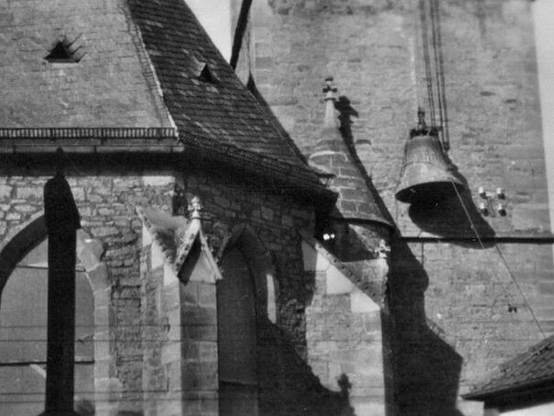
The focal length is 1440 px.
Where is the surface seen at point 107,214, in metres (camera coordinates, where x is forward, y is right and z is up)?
(16.75, -1.98, -0.08)

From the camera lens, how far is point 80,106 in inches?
695

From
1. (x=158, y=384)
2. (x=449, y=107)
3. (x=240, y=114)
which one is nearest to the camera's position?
(x=158, y=384)

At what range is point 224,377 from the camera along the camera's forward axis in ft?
56.0

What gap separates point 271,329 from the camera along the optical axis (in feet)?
58.2

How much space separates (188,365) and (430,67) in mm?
9156

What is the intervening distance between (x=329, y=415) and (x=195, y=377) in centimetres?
300

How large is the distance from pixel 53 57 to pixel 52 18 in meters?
0.76

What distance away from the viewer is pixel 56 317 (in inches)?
480

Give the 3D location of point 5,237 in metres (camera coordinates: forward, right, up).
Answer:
(16.50, -3.11, -0.34)

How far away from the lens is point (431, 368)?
21.1 m

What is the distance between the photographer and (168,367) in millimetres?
15609

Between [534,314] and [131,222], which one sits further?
[534,314]

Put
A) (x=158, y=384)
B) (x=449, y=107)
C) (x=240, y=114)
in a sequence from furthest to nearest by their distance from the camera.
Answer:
(x=449, y=107) > (x=240, y=114) > (x=158, y=384)

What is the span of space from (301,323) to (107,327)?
114 inches

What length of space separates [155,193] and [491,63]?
8.16 m

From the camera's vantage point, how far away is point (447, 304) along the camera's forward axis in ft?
70.5

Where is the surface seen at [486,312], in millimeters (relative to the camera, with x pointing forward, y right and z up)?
(21574, 3146, -1570)

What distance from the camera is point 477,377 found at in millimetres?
21154

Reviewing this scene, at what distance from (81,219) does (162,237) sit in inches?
41.0

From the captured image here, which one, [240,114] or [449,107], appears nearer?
[240,114]

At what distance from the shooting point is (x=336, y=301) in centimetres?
1825

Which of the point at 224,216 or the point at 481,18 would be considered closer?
the point at 224,216
